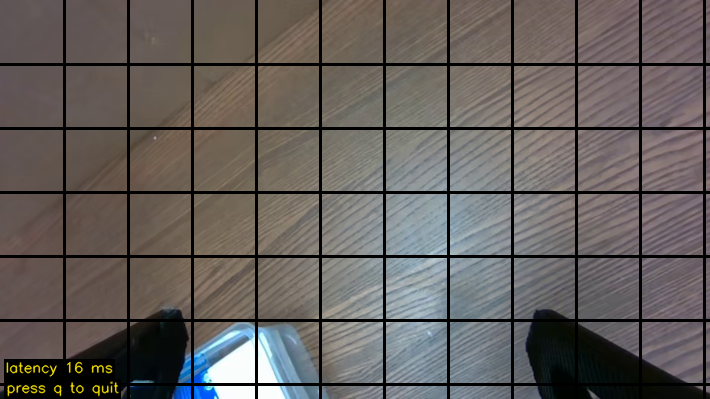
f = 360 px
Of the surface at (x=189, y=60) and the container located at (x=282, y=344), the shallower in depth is the container located at (x=282, y=344).
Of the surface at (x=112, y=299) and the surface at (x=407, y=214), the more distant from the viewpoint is the surface at (x=112, y=299).
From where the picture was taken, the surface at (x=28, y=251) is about sixty-one centimetres away.
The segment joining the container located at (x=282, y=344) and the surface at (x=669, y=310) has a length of thirty-seven centimetres.
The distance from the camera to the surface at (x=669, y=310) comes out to thirty-two centimetres.
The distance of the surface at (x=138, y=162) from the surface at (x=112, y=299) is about twenty-one centimetres.
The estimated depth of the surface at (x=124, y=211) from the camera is fifty-five centimetres.
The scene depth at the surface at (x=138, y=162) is fifty-six centimetres.
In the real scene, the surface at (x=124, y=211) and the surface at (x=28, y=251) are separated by twenty-two centimetres, point to point.
